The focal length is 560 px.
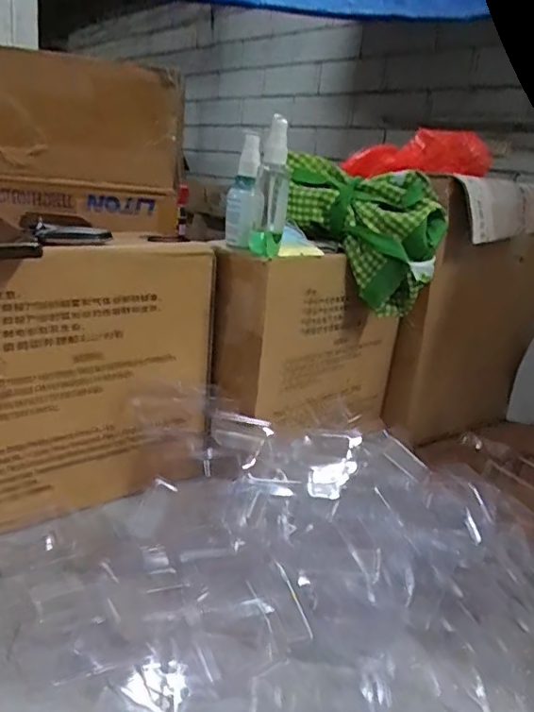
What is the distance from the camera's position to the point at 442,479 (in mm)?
537

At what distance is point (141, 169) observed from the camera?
2.984 feet

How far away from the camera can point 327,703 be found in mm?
400

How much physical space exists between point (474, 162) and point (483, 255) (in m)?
0.127

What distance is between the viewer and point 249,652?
1.421ft

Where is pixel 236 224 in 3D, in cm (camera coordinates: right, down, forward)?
(-3.4, -14.6, 62.3)

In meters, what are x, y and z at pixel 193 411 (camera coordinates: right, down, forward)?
(-0.084, 0.063, 0.643)

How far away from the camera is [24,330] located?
0.509 meters

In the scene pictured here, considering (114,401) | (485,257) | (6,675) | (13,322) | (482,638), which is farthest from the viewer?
(485,257)

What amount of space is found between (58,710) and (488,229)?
0.696 meters

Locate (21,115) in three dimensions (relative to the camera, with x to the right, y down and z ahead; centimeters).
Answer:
(-30.2, -29.5, 68.9)

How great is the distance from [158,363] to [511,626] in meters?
0.410

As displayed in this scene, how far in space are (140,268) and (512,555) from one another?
17.70 inches

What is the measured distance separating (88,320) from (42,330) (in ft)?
0.138

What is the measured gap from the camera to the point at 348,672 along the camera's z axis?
0.422 m

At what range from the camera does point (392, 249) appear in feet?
2.109

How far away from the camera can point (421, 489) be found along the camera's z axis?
20.82 inches

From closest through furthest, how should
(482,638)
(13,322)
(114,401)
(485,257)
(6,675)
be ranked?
(6,675) → (482,638) → (13,322) → (114,401) → (485,257)

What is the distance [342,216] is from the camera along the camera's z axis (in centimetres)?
67.8

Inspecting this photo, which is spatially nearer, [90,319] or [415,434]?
[90,319]

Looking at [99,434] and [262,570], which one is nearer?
[262,570]

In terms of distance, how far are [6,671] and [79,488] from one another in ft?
0.678

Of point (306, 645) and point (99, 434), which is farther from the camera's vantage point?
point (99, 434)
